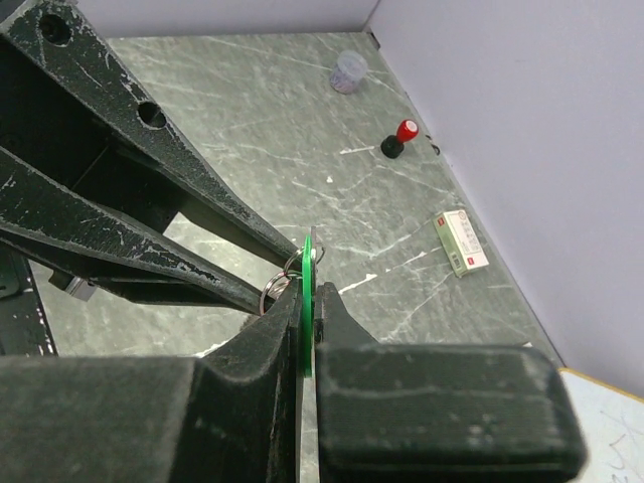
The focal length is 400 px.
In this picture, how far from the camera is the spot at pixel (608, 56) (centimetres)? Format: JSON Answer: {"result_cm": 55.4}
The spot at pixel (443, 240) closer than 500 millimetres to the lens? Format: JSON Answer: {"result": false}
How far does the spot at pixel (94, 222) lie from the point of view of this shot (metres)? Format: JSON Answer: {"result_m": 0.119}
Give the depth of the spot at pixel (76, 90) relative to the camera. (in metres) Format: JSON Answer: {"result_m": 0.119}
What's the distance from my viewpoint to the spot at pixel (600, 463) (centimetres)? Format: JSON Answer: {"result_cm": 58.4}
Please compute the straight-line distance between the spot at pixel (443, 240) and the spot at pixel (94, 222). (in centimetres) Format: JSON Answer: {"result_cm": 65.9}
